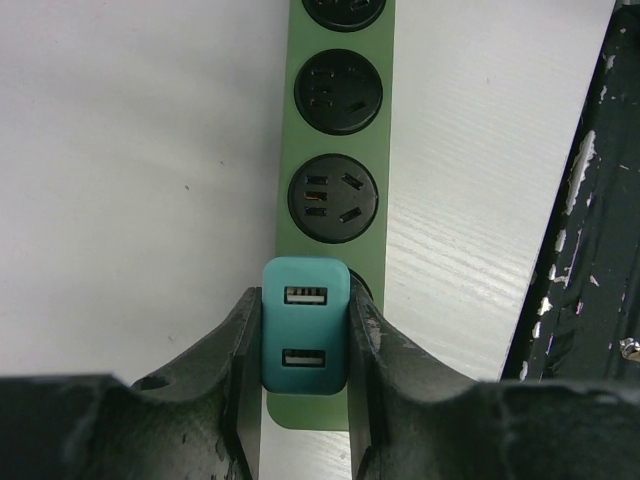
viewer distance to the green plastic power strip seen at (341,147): 6.9 inches
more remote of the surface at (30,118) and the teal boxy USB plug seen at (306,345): the surface at (30,118)
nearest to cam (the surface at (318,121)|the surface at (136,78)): the surface at (318,121)
